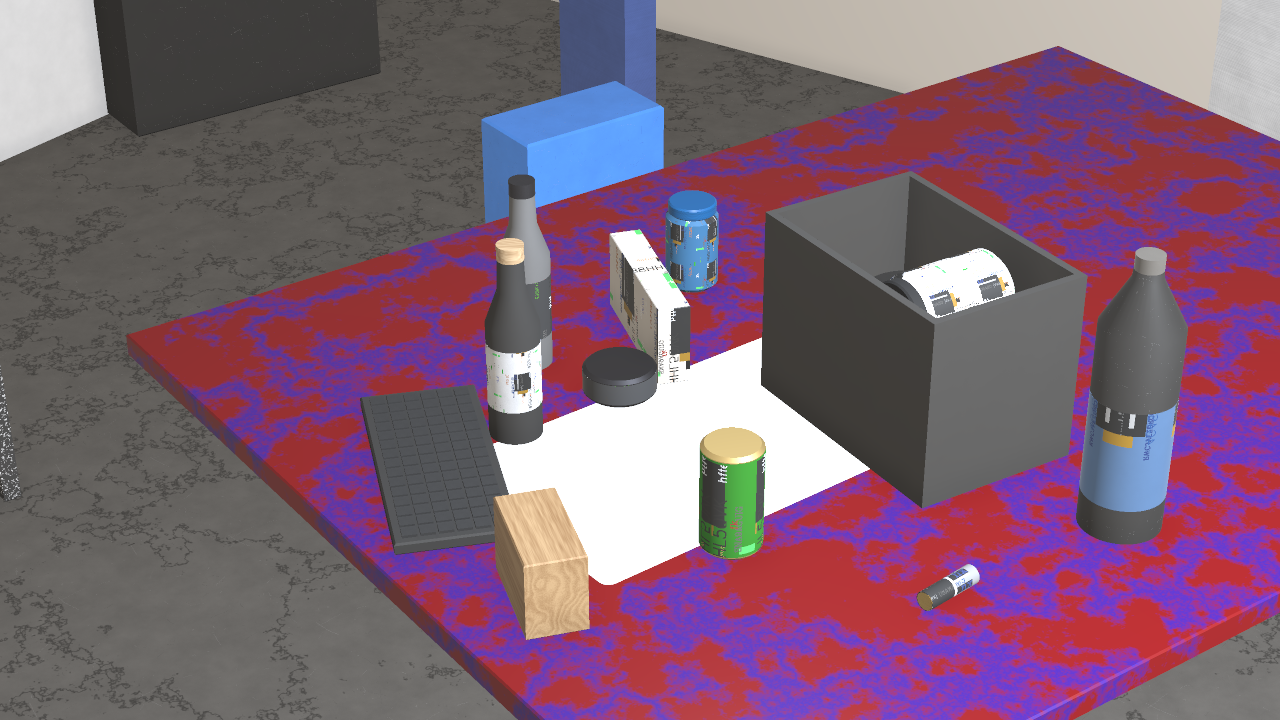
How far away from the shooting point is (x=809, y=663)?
7.155 feet

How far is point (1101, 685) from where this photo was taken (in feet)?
7.071

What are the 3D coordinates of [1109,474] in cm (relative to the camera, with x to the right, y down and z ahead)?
(47.3, 11.5, 231.8)

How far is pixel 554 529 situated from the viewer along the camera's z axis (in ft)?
7.293

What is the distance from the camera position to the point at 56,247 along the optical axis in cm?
471.6

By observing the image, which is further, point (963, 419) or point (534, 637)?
point (963, 419)

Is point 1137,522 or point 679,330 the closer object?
point 1137,522

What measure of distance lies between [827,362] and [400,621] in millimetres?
1310

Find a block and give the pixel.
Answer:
(541, 563)

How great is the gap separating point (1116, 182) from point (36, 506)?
74.79 inches

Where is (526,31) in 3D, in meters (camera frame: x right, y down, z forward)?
(-0.283, -0.819, 5.738)

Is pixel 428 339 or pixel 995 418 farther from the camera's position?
pixel 428 339

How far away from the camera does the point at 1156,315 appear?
2.235 m

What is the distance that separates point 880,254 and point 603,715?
2.459 feet

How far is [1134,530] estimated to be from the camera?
7.689 feet

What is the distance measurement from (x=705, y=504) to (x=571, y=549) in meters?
0.177

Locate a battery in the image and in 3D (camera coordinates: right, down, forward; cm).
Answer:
(948,587), at (30.2, 22.3, 225.6)

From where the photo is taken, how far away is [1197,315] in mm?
2773

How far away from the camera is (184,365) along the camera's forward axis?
2.674 m
